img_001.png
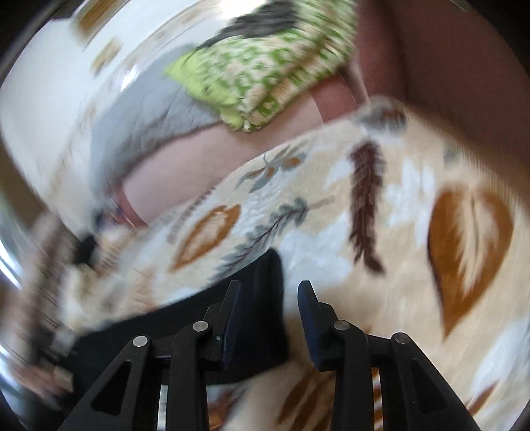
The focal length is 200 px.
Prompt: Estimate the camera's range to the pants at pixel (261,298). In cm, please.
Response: 16.1

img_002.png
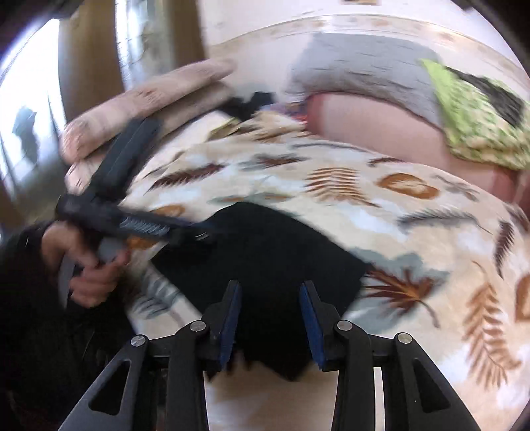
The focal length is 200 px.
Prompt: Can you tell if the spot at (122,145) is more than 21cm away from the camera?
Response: No.

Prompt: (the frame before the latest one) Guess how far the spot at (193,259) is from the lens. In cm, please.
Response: 31.7

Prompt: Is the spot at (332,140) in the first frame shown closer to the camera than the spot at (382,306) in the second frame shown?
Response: No.

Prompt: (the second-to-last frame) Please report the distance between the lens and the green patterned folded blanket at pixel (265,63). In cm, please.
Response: 27.9

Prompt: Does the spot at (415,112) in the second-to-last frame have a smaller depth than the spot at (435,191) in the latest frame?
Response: Yes.

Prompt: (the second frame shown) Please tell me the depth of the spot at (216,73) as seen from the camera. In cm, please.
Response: 60.1

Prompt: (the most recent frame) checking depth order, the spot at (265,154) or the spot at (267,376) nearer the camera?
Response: spot at (267,376)

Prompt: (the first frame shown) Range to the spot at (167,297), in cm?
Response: 28.5

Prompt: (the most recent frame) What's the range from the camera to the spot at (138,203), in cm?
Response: 37.5

